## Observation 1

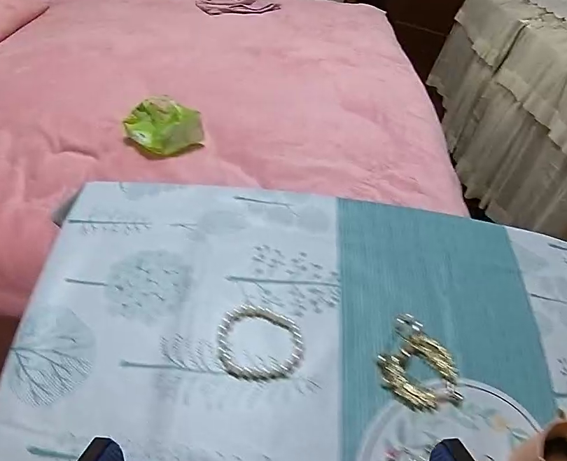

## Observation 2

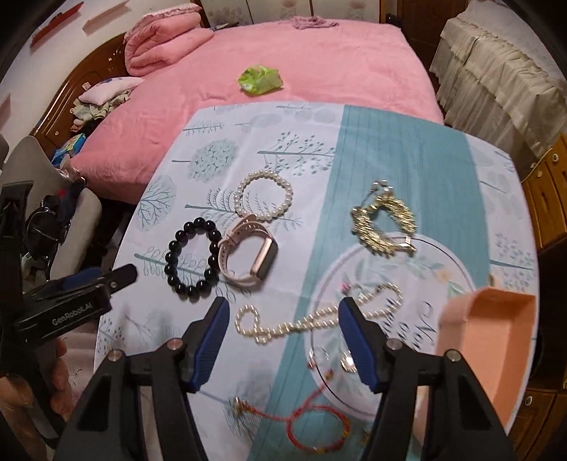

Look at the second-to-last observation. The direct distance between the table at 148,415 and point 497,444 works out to 29.8cm.
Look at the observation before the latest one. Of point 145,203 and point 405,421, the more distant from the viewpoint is point 145,203.
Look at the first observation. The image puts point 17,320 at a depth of 56.2cm.
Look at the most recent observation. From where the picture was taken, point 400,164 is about 25.6cm away.
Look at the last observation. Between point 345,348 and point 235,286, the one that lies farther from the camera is point 235,286.
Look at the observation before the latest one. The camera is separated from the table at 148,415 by 29.7cm.
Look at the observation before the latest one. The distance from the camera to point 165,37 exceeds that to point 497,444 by 93.8cm.
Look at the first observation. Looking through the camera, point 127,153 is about 74.7cm away.
